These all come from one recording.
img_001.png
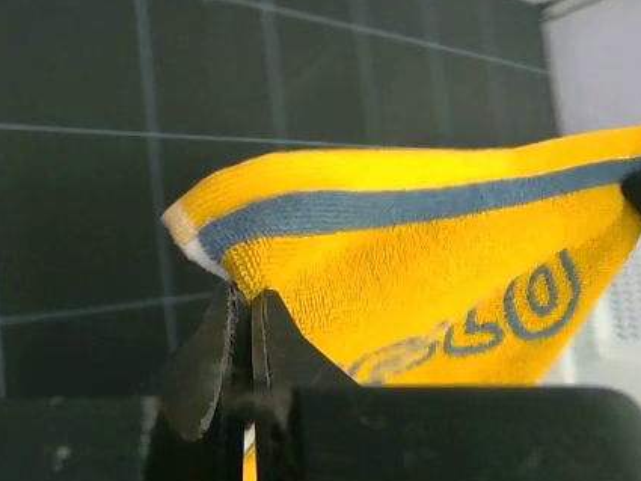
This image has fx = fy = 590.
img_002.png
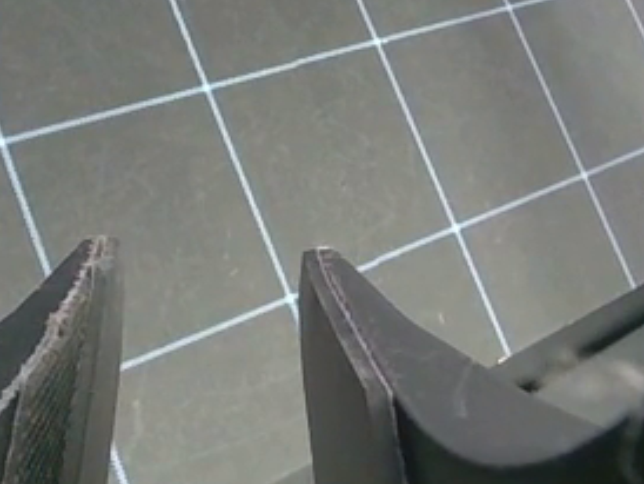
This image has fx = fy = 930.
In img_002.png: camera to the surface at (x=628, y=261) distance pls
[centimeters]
55.6
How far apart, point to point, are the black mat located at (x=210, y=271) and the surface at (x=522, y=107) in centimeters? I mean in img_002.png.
22.6
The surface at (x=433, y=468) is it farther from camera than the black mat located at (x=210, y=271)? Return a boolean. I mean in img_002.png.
false
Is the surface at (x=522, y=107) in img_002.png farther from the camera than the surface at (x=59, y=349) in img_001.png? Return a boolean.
true
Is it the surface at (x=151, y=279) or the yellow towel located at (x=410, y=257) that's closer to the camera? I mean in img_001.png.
yellow towel located at (x=410, y=257)
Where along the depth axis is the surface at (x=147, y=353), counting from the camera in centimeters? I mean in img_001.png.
36.2
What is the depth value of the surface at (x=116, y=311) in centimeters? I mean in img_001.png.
35.2
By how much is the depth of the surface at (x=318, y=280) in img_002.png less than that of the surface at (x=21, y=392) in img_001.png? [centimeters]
18.5
